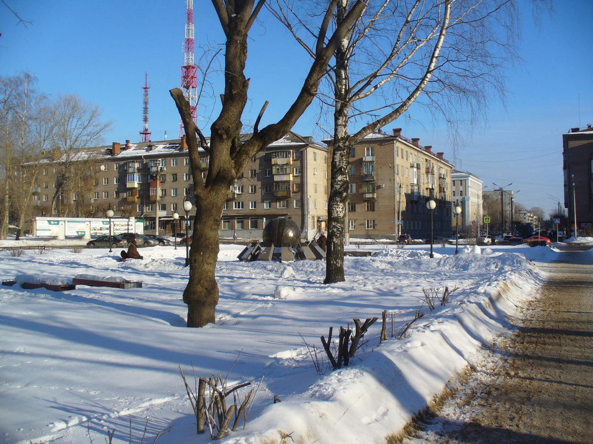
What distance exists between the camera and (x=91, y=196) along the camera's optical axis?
79.0 meters

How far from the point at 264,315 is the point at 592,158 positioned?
84.4 metres

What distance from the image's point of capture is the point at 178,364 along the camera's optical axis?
4973 millimetres

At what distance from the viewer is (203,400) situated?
3.14m

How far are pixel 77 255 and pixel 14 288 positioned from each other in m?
14.8

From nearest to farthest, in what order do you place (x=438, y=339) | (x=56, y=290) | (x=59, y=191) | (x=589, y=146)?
1. (x=438, y=339)
2. (x=56, y=290)
3. (x=59, y=191)
4. (x=589, y=146)

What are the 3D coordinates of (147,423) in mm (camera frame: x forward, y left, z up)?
(3453, 1111, -1509)

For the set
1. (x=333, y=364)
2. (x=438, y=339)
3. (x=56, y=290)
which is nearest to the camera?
(x=333, y=364)

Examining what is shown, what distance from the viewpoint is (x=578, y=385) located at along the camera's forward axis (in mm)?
5027

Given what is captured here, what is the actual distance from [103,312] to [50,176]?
57109 millimetres

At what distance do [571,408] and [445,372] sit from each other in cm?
127

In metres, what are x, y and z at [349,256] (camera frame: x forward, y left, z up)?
(24.48, -2.81, -1.82)

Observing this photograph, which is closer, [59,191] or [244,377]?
[244,377]

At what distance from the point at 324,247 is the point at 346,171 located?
13362mm

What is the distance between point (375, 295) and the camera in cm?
1062

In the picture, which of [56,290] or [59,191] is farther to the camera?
[59,191]

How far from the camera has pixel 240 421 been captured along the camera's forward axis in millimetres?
3332

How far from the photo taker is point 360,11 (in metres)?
8.56

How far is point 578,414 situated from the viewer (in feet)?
13.9

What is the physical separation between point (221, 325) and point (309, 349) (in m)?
2.06

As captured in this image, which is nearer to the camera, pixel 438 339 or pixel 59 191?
pixel 438 339

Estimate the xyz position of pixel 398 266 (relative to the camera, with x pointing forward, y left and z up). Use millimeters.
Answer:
(17969, -3984, -1741)

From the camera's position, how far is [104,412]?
364 centimetres
